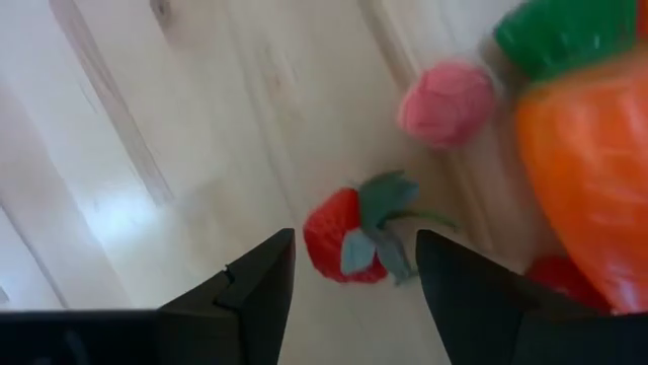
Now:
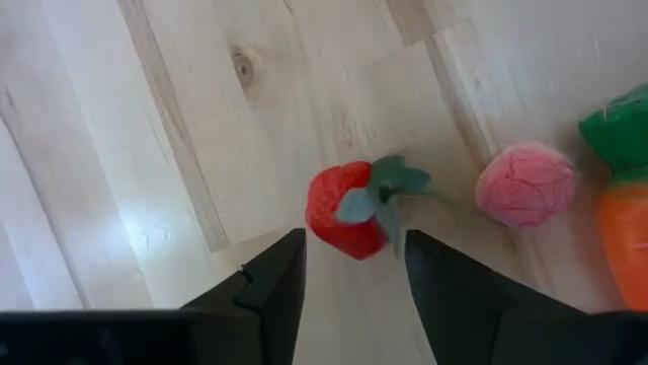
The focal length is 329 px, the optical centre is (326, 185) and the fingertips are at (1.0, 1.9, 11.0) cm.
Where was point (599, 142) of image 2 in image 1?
[511, 43]
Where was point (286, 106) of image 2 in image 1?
[209, 45]
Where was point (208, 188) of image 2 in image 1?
[145, 142]
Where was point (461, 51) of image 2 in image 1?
out of view
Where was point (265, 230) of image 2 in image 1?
[208, 179]
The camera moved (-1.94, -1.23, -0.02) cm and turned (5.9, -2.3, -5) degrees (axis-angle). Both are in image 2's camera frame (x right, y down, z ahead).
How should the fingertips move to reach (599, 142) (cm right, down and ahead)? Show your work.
Same point in image 1: (511, 43)
Lens distortion: small
Without the rotation = (511, 43) rotated by (-5.9, 2.3, 5) degrees = (532, 95)
Disparity in x = 532 - 599 = -67 px
Pixels from centre = 532 - 326 = 206 px
Depth = (focal length * move right - pixels from centre * move ahead) / disparity = (329 * (-1.94) - 206 * (-0.02)) / (-67) = (-638.26 - (-4.12)) / (-67) = -634.14 / (-67) = 9.5 cm
Right of the camera ~ 8.0 cm
Down from the camera ~ -1.3 cm
From the fingertips = (right, down, depth) - fingertips = (8.0, -1.3, 9.5) - (1.0, 1.9, 11.0) = (7.0, -3.2, -1.5) cm
Would closing now pinch that exact spot? no
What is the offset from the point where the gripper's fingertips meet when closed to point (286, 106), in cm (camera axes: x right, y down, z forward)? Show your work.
Same point in image 1: (209, 45)
Lens distortion: small
Without the rotation = (209, 45) rotated by (-5.9, 2.3, 5) degrees = (238, 76)
Disparity in x = 238 - 286 = -48 px
Pixels from centre = 238 - 326 = -88 px
Depth = (focal length * move right - pixels from centre * move ahead) / disparity = (329 * (-1.94) - (-88) * (-0.02)) / (-48) = (-638.26 - 1.76) / (-48) = -640.02 / (-48) = 13.3 cm
Right of the camera = (x - centre x) * depth / focal length = (286 - 326) * 13.3 / 329 = -1.6 cm
Down from the camera = (y - centre y) * depth / focal length = (106 - 185) * 13.3 / 329 = -3.2 cm
From the fingertips = (right, down, depth) - fingertips = (-1.6, -3.2, 13.3) - (1.0, 1.9, 11.0) = (-2.6, -5.1, 2.3) cm
Would closing now pinch that exact spot? no
